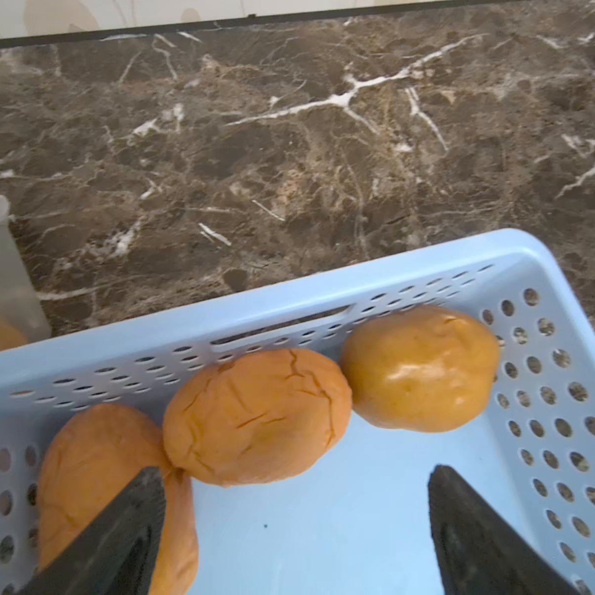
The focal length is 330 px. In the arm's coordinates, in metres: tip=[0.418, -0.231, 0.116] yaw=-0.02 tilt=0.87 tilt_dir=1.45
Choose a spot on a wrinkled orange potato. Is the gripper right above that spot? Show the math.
Wrinkled orange potato: pixel (107, 445)
Where the gripper would land: (282, 471)
Gap right in the image ≈ -0.074 m
Gap up in the image ≈ 0.011 m
Image right, in the arm's axes = (cos(yaw), sin(yaw)) = (cos(-0.02), sin(-0.02)) = (1.000, -0.020)
Image up, in the arm's axes = (-sin(yaw), cos(yaw)) = (0.020, 1.000)
Move = gap right * image right + gap up * image up = -0.074 * (1.000, -0.020) + 0.011 * (0.020, 1.000) = (-0.074, 0.012) m
New position = tip + move = (0.418, -0.231) + (-0.074, 0.012) = (0.344, -0.219) m
Distance to move = sqrt((-0.074)^2 + 0.012^2) = 0.075 m
Lined up (within 0.02 m)? 0.075 >= 0.02, so no
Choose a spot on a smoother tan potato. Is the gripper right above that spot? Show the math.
Smoother tan potato: pixel (417, 358)
Where the gripper would land: (282, 471)
Gap right in the image ≈ 0.062 m
Gap up in the image ≈ 0.045 m
Image right, in the arm's axes = (cos(yaw), sin(yaw)) = (cos(-0.02), sin(-0.02)) = (1.000, -0.020)
Image up, in the arm's axes = (-sin(yaw), cos(yaw)) = (0.020, 1.000)
Move = gap right * image right + gap up * image up = 0.062 * (1.000, -0.020) + 0.045 * (0.020, 1.000) = (0.063, 0.044) m
New position = tip + move = (0.418, -0.231) + (0.063, 0.044) = (0.481, -0.187) m
Distance to move = sqrt(0.063^2 + 0.044^2) = 0.077 m
Lined up (within 0.02 m)? 0.077 >= 0.02, so no
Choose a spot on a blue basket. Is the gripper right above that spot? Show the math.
Blue basket: pixel (556, 455)
Where the gripper would land: (282, 471)
Gap right in the image ≈ 0.133 m
Gap up in the image ≈ 0.006 m
Image right, in the arm's axes = (cos(yaw), sin(yaw)) = (cos(-0.02), sin(-0.02)) = (1.000, -0.020)
Image up, in the arm's axes = (-sin(yaw), cos(yaw)) = (0.020, 1.000)
Move = gap right * image right + gap up * image up = 0.133 * (1.000, -0.020) + 0.006 * (0.020, 1.000) = (0.133, 0.003) m
New position = tip + move = (0.418, -0.231) + (0.133, 0.003) = (0.551, -0.228) m
Distance to move = sqrt(0.133^2 + 0.003^2) = 0.133 m
Lined up (within 0.02 m)? 0.133 >= 0.02, so no
